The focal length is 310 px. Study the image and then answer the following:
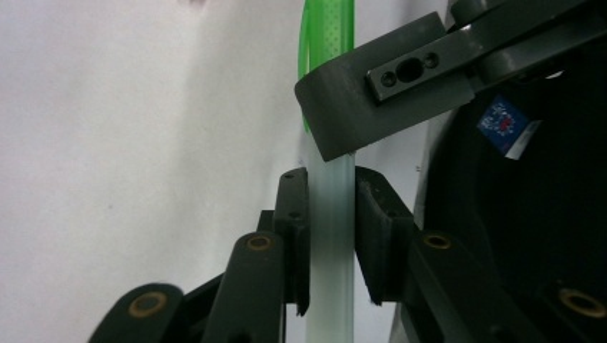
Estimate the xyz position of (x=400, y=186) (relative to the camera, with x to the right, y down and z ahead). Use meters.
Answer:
(0.052, 0.008, 0.167)

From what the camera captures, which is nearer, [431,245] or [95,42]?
[431,245]

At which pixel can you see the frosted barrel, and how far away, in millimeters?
[329, 250], 91 millimeters

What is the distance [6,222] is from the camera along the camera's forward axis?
118 millimetres

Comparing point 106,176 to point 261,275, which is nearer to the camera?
point 261,275

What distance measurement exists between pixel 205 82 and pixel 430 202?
25.7 cm

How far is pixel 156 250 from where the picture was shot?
0.132 m

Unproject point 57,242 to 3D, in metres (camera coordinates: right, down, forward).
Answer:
(-0.097, 0.028, 0.122)

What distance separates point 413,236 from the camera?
0.242 ft

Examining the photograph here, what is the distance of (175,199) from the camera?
13.5 cm

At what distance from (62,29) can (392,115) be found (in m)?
0.138

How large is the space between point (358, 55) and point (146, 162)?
0.333 feet

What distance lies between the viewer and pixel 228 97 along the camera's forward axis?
0.144 metres

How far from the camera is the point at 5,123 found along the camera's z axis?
12.0 centimetres

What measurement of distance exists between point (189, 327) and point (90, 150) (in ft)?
0.331

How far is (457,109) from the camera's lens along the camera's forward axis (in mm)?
324

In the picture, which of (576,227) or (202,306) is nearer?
(202,306)

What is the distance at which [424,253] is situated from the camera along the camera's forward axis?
67 millimetres
